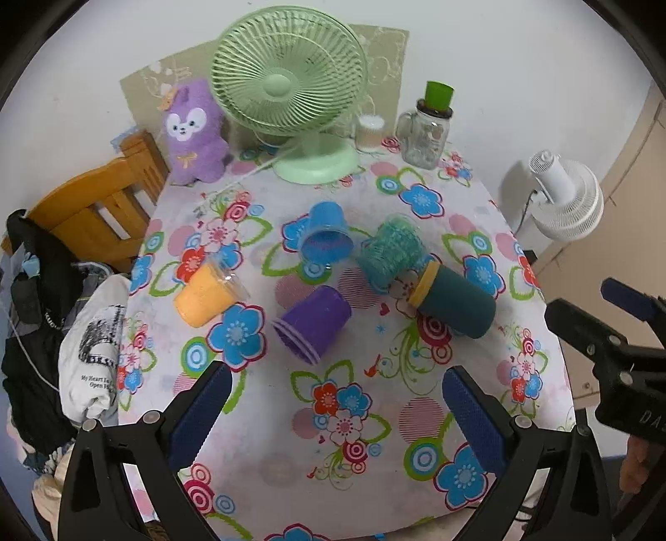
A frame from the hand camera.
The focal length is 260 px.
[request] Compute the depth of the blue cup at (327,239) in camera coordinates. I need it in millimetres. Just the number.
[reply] 369
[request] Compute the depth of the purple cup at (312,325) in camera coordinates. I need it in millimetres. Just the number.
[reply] 256
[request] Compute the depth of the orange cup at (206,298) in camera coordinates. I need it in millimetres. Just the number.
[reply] 280
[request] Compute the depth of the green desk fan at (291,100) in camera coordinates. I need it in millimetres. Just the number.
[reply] 259
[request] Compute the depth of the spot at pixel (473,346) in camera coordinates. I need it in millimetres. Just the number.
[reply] 307
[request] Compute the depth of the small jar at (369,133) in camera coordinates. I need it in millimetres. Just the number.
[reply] 454
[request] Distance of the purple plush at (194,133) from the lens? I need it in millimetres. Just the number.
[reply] 361
